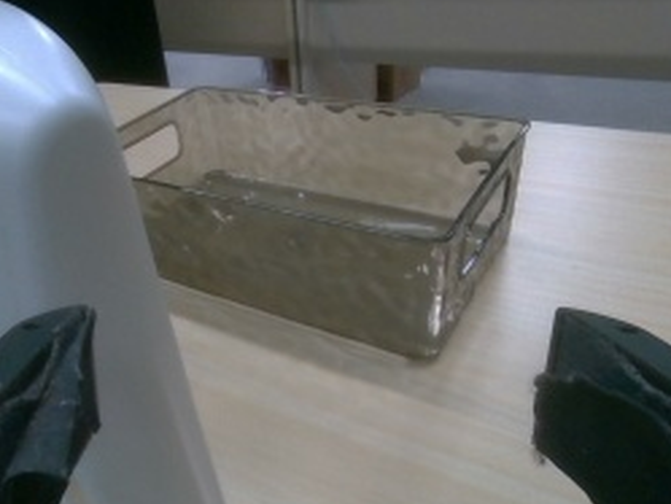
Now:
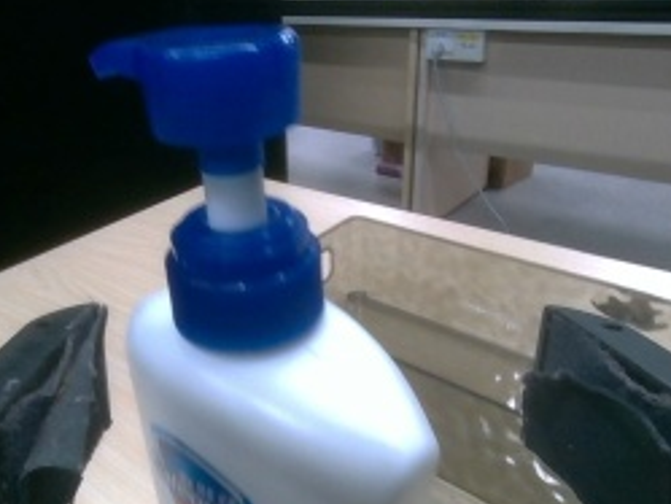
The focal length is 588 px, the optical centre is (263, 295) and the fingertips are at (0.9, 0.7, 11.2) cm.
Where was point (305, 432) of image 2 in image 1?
out of view
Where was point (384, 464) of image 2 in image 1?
[16, 112]
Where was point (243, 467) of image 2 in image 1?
out of view
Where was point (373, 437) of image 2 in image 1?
out of view
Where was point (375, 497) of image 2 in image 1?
[14, 159]
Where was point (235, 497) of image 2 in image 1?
out of view
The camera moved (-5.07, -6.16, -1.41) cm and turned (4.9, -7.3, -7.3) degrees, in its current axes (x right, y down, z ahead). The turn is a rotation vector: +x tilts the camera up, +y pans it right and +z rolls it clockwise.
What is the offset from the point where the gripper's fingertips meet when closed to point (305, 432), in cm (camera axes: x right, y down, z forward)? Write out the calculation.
Same point in image 1: out of view, so can't triangulate
Depth by eye ≈ 12.6 cm
Right of the camera = (x − centre x) × depth / focal length = (305 − 263) × 12.6 / 588 = 0.9 cm
Down from the camera = (y − centre y) × depth / focal length = (432 − 295) × 12.6 / 588 = 2.9 cm
From the fingertips = (right, down, depth) − fingertips = (0.9, 2.9, 12.6) − (0.9, 0.7, 11.2) = (0.0, 2.2, 1.4) cm
Would closing now pinch that exact spot? no
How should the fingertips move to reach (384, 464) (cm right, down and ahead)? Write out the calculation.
Same point in image 1: (16, 112)
Lens distortion: small
Corrected for the turn = (16, 112) rotated by (-4.9, 7.3, 7.3) degrees = (125, 149)
Disparity in y = 149 − 464 = -315 px
Pixels from centre = 149 − 295 = -146 px
Depth = (focal length × move down − pixels from centre × move ahead) / disparity = (588 × (-6.16) − (-146) × (-1.41)) / (-315) = (-3622.08 − 205.86) / (-315) = -3827.94 / (-315) = 12.2 cm
Right of the camera = (x − centre x) × depth / focal length = (384 − 263) × 12.2 / 588 = 2.5 cm
Down from the camera = (y − centre y) × depth / focal length = (464 − 295) × 12.2 / 588 = 3.5 cm
From the fingertips = (right, down, depth) − fingertips = (2.5, 3.5, 12.2) − (0.9, 0.7, 11.2) = (1.6, 2.8, 1.0) cm
Would closing now pinch that exact spot? no
